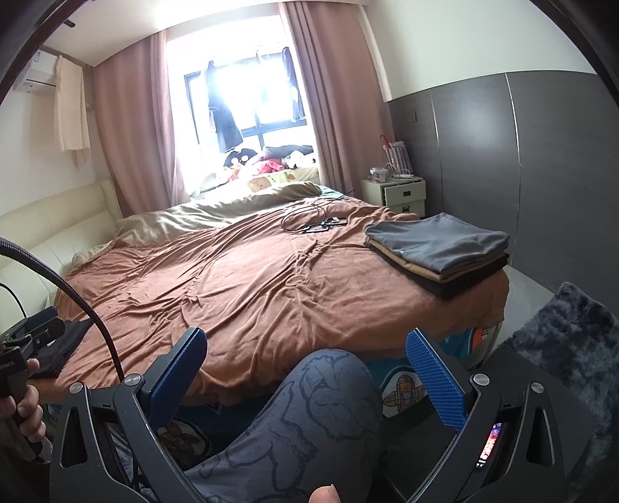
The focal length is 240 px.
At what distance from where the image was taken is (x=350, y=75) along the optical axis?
178.3cm

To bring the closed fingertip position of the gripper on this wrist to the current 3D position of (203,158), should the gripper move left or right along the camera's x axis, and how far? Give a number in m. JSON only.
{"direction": "left", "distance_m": 0.843}

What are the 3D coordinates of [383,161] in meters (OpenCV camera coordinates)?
(0.756, -0.969, 2.177)

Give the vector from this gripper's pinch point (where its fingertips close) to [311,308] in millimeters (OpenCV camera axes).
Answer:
(7, 56, 332)

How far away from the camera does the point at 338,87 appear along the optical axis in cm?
178.4

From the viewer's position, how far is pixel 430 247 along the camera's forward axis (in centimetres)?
49.7

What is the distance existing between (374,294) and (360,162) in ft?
6.33

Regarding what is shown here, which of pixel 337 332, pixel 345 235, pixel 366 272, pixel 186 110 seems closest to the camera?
pixel 337 332

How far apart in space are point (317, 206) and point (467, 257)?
754 millimetres

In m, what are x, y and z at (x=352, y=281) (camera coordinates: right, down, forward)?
(0.098, 0.047, 0.526)

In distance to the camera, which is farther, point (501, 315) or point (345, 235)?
point (345, 235)

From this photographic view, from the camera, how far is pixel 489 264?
1.482ft

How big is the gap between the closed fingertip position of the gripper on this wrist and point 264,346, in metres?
0.29

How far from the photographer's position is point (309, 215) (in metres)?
1.00

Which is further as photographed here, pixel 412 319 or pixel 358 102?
pixel 358 102

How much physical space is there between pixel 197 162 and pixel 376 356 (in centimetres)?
190.3

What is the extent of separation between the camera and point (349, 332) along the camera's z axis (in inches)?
15.69

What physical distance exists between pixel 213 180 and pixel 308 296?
1.67 metres

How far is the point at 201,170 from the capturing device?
174.7cm

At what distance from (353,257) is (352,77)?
6.884 feet

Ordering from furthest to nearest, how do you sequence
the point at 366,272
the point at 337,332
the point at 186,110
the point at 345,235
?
the point at 186,110 > the point at 345,235 > the point at 366,272 > the point at 337,332

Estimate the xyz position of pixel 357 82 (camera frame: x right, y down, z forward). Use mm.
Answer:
(481, -1695, 1831)

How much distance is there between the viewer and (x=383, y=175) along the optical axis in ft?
6.26

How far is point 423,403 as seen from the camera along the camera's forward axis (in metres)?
0.49

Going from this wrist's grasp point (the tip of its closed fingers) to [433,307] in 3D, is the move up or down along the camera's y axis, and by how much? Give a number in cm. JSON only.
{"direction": "down", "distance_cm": 5.6}

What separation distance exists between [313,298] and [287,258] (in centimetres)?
22.4

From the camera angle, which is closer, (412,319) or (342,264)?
(412,319)
